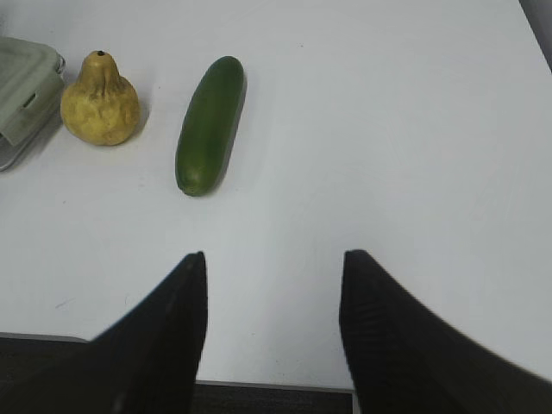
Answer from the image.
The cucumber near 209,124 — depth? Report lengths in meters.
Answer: about 0.406 m
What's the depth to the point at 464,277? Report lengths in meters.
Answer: about 0.367 m
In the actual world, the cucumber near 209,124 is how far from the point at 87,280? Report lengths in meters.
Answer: about 0.175 m
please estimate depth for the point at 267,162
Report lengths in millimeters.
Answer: about 433 mm
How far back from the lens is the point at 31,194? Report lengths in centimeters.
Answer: about 41.0 cm
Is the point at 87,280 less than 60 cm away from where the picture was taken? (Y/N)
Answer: Y
